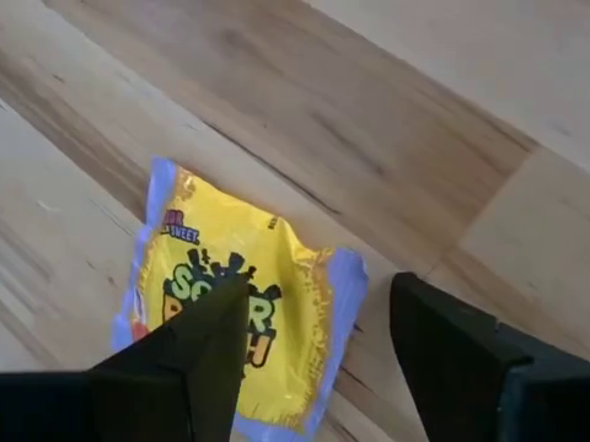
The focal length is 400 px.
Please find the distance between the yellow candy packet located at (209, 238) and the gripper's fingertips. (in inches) 1.4 in.
